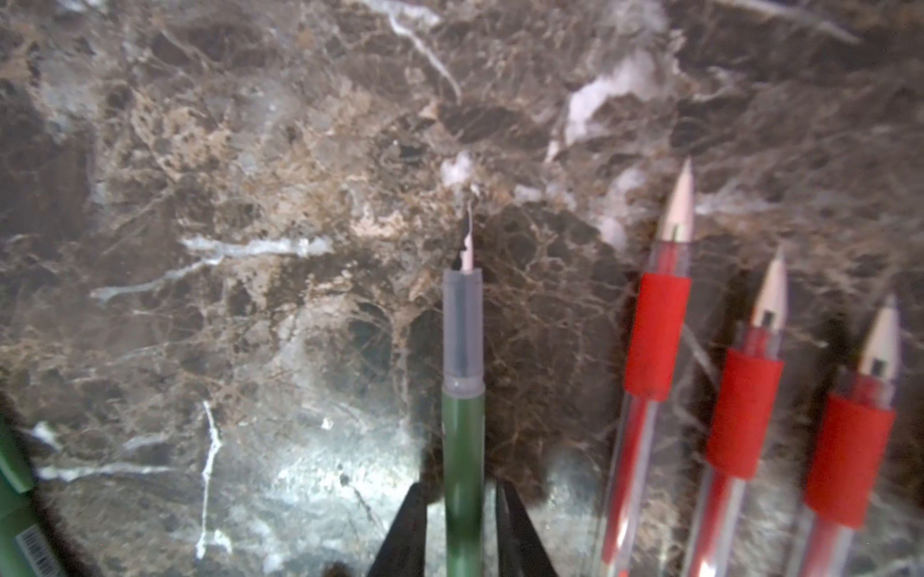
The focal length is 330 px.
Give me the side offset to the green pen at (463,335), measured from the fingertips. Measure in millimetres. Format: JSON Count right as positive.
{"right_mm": 2}
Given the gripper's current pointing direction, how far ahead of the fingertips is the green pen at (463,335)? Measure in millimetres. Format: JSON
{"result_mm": 8}
